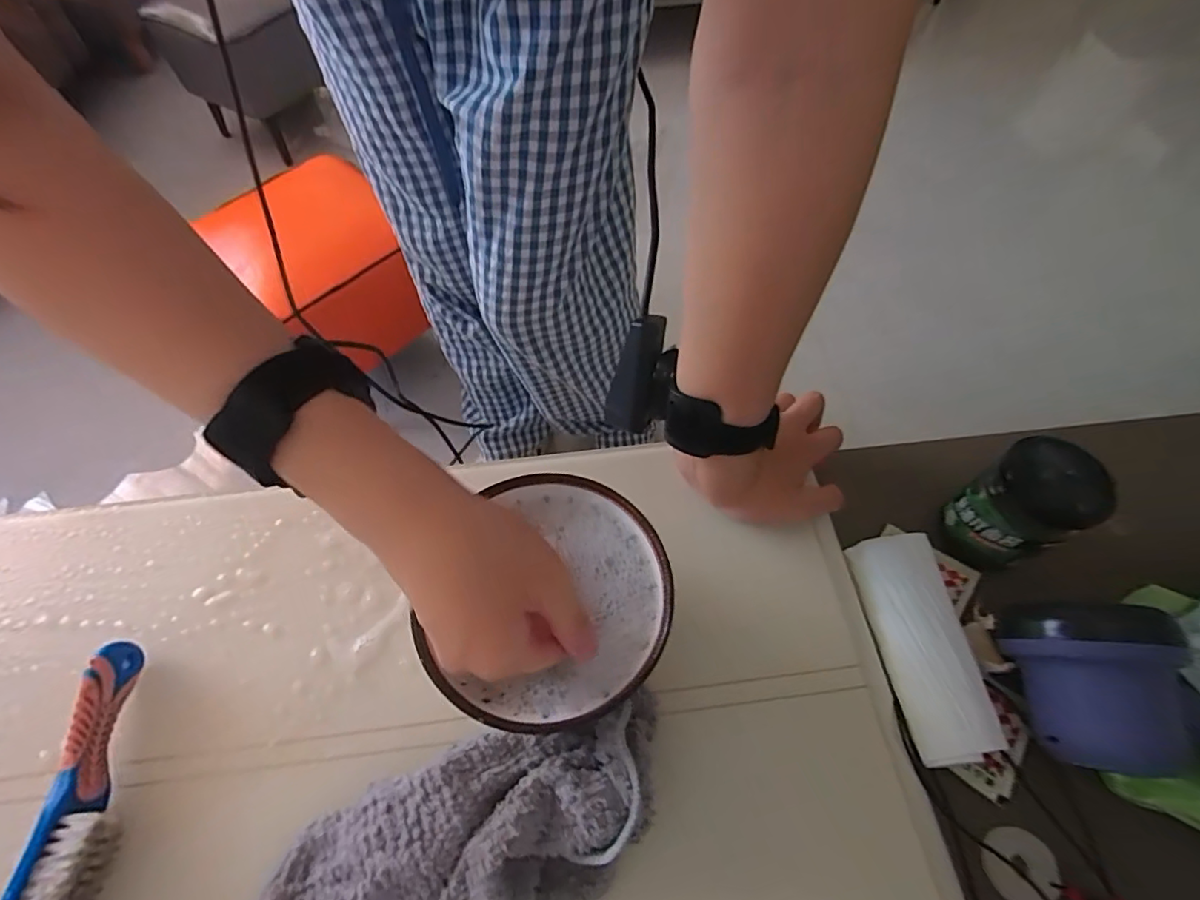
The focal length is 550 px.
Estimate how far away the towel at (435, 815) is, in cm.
25.4
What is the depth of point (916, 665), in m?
0.321
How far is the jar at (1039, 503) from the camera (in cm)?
35.4
